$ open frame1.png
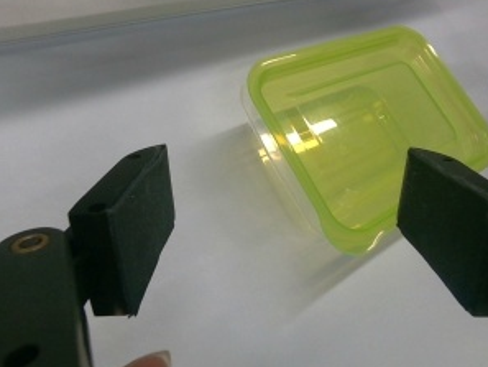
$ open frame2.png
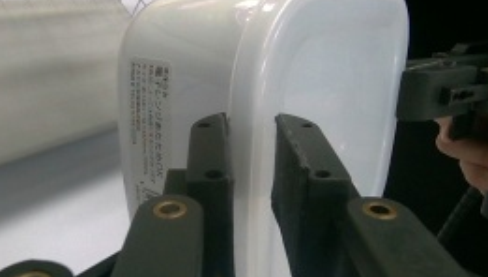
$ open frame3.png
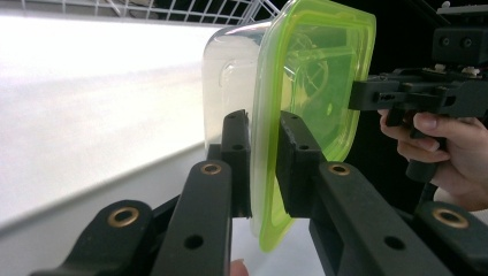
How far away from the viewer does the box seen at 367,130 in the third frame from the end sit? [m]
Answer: 0.258 m.
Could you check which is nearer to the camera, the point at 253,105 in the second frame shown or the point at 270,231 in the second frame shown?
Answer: The point at 253,105 in the second frame shown.
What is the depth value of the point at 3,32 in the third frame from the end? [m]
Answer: 0.194 m.
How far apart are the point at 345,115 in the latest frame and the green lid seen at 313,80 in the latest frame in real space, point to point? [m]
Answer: 0.054 m.
